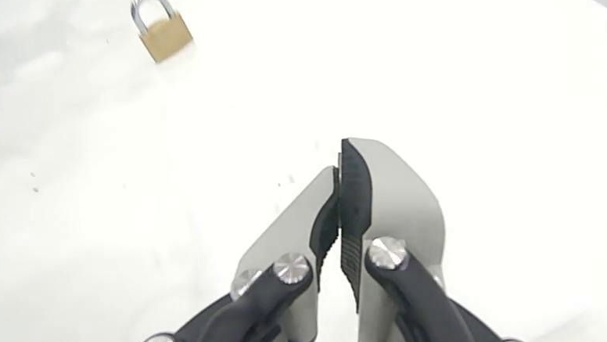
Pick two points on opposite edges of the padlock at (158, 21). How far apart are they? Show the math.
Actual span: about 4.0 cm
Edges: (139, 33), (175, 12)
Apparent span = sqrt((175 - 139)^2 + (33 - 12)^2) = 42 px
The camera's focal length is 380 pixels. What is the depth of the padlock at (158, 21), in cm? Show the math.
Distance from the camera = focal length * actual span / apparent span = 380 * 4.0 / 42 = 36.2 cm
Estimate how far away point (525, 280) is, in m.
0.21
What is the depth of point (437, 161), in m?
0.26
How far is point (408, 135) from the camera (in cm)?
27.9
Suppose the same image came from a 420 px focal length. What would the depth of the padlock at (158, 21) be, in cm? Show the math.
Distance from the camera = focal length * actual span / apparent span = 420 * 4.0 / 42 = 40.0 cm
